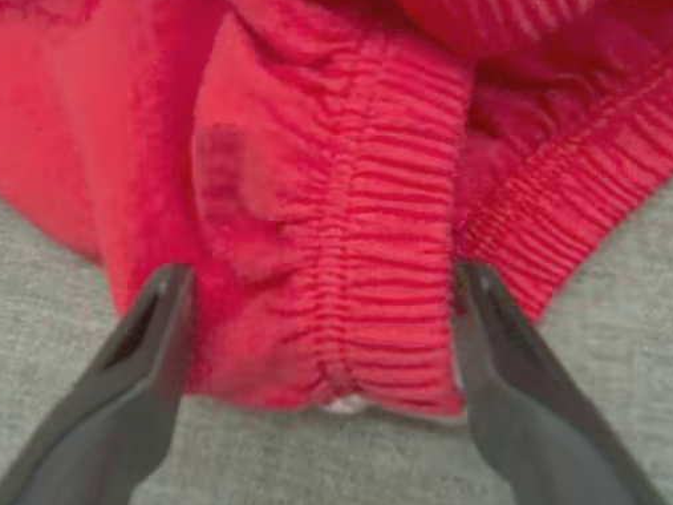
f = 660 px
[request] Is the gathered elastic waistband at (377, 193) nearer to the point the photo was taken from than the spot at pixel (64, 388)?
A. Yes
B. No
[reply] A
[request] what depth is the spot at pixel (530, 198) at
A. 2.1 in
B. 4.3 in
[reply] B
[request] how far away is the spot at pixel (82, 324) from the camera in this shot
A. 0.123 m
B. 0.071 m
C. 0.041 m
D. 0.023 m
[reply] A
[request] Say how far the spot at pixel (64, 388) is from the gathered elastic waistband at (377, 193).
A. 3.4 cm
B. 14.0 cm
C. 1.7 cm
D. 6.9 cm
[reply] D
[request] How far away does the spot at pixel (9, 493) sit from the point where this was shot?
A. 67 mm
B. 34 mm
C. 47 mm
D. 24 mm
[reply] A
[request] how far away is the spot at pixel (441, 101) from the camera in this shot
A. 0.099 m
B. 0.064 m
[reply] A
